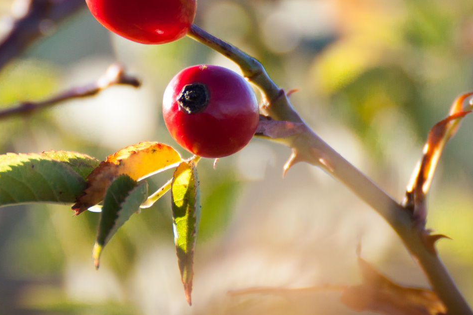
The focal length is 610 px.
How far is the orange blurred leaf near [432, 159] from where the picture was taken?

83 mm

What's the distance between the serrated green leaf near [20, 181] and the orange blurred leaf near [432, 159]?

55 mm

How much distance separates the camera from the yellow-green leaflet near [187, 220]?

76 mm

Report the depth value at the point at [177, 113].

74 mm

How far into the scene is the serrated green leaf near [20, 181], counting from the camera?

77 mm

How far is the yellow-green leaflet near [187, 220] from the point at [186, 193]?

4 mm

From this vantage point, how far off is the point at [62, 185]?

78 mm

